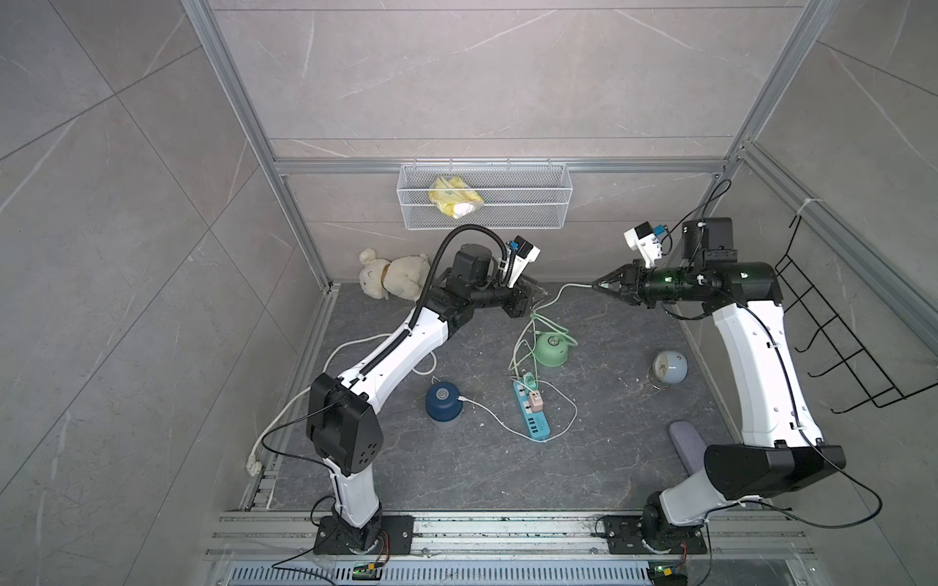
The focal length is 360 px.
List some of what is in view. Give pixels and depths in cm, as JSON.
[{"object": "thin white USB cable", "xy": [573, 404], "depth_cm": 93.9}, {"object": "teal power strip", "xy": [537, 427], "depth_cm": 87.6}, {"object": "aluminium base rail", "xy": [246, 547], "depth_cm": 74.2}, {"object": "yellow crumpled bag", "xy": [452, 195], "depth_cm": 86.6}, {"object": "white wire mesh basket", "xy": [507, 200], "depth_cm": 90.6}]
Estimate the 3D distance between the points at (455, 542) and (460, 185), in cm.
82.2
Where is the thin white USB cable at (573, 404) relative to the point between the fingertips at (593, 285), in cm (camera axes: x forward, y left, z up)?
24.7, -2.8, -29.4
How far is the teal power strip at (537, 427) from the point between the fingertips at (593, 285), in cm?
38.9
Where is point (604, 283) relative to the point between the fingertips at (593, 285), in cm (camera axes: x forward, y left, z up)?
-1.6, -1.4, 0.4
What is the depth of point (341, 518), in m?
0.64
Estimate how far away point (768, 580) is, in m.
0.71
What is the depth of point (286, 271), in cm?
103.6
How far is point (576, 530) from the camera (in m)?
0.76
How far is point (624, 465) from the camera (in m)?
0.85
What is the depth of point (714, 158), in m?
0.94
